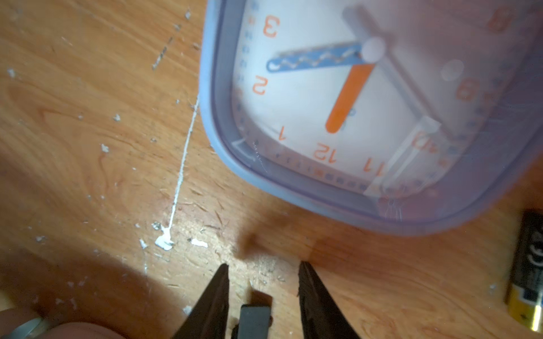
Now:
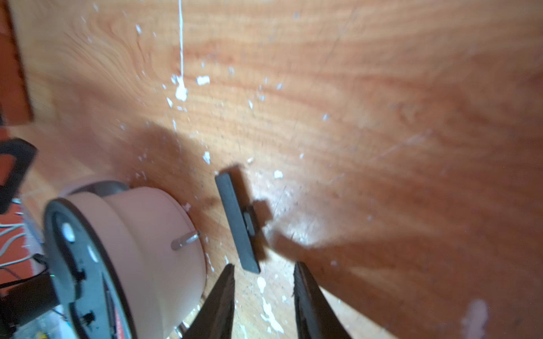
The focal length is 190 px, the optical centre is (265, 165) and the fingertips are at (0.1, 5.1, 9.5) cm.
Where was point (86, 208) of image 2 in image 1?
out of view
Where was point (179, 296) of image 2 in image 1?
out of view
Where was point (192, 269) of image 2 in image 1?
out of view
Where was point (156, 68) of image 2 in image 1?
[129, 203]
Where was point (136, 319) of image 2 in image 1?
out of view
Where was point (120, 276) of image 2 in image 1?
out of view
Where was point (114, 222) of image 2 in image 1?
out of view
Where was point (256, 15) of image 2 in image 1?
[272, 219]
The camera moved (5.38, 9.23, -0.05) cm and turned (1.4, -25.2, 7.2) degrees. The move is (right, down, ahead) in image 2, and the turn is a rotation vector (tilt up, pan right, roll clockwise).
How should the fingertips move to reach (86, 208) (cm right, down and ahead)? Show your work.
In image 1: out of view, so can't triangulate
Depth: about 10.5 cm
Right of the camera = (x - centre x) * depth / focal length = (86 - 265) * 10.5 / 190 = -9.9 cm
Down from the camera = (y - centre y) * depth / focal length = (208 - 165) * 10.5 / 190 = 2.4 cm
Offset = (right, down, depth) - fingertips = (-9.9, 2.4, 10.5) - (0.1, 5.1, 9.5) = (-10.0, -2.7, 1.0) cm
If I closed now, would that point be between the fingertips? no
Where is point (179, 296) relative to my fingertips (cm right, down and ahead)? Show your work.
In image 1: out of view, so can't triangulate
Depth: about 11.8 cm
Right of the camera: about -5.4 cm
Down from the camera: about 7.6 cm
Offset = (right, down, depth) - fingertips = (-5.4, 7.6, 11.8) - (0.1, 5.1, 9.5) = (-5.5, 2.5, 2.3) cm
If I closed now, would that point be between the fingertips? no
